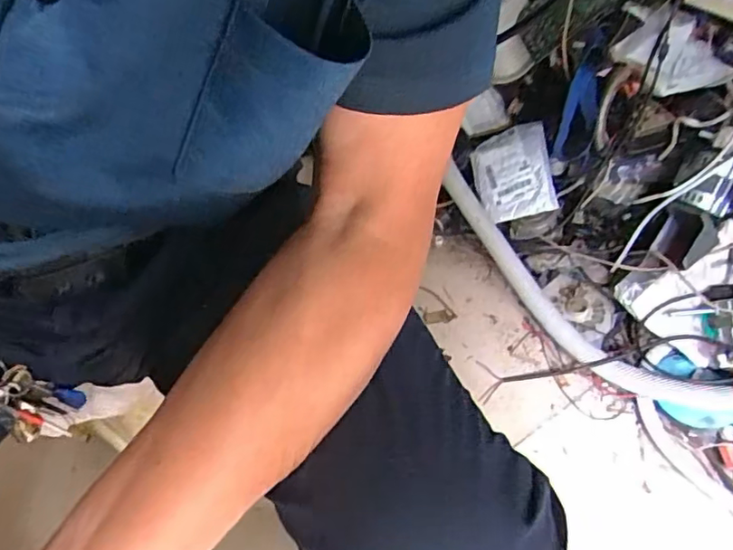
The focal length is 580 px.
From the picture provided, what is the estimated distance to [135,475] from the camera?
271mm

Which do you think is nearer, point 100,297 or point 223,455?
point 223,455

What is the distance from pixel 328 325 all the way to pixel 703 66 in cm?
80.0

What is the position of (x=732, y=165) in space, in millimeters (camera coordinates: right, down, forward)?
(505, -150, 791)

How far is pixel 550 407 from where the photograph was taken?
0.83 metres

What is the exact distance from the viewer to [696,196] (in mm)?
813

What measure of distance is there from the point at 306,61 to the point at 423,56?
0.07 m

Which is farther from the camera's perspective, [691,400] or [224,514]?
[691,400]

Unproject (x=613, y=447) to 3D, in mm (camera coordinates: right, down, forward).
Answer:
(345, 241, 801)

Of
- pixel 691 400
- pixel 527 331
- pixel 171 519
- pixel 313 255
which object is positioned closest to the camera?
pixel 171 519

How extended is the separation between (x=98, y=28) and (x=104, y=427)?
2.079 feet

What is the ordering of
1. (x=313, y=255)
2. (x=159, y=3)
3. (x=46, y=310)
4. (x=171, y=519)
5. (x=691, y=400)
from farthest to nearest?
(x=691, y=400) → (x=46, y=310) → (x=313, y=255) → (x=171, y=519) → (x=159, y=3)

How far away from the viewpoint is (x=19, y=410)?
467mm

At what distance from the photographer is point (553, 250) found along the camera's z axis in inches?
36.17

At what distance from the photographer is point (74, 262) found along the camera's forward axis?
40.0 cm

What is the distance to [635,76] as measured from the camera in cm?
82.2

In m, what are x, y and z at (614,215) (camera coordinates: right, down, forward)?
(0.419, -0.100, 0.975)

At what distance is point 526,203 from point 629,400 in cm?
33.8

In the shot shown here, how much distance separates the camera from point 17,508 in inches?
31.91

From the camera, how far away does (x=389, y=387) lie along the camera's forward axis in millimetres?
311

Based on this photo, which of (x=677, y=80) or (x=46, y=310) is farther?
(x=677, y=80)

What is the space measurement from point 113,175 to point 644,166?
843 millimetres

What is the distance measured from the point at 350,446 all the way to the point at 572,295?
2.349 feet
